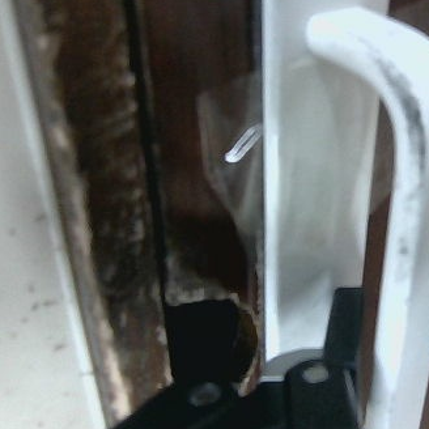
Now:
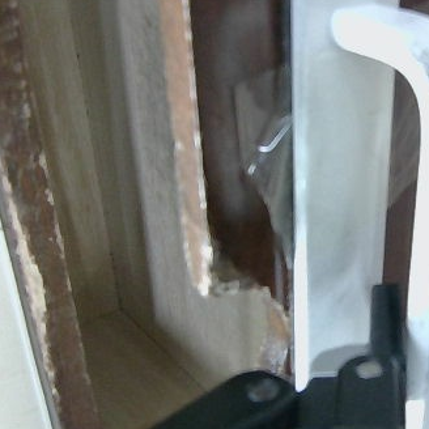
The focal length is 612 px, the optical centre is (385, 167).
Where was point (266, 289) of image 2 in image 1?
moved
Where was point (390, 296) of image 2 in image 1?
on the gripper
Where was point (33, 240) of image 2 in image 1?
[138, 391]
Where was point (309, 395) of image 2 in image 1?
on the gripper
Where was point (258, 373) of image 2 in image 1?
on the gripper
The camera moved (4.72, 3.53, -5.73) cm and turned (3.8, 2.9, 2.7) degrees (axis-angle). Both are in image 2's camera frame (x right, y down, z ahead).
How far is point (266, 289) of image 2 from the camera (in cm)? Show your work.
Same point in image 1: it moved, so can't triangulate
Depth by eye ≈ 14.0 cm
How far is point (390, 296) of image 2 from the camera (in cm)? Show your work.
Same point in image 1: it moves with the camera, so can't triangulate
Depth by eye ≈ 14.5 cm
